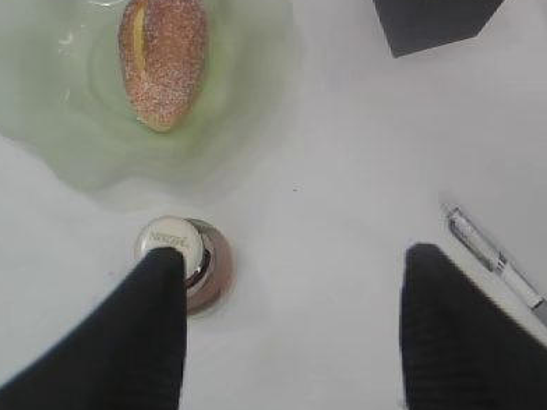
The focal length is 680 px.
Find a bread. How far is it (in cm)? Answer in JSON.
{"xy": [162, 35], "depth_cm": 47.1}
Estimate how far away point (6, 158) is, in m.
0.511
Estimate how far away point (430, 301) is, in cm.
9.9
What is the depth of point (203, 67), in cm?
49.2
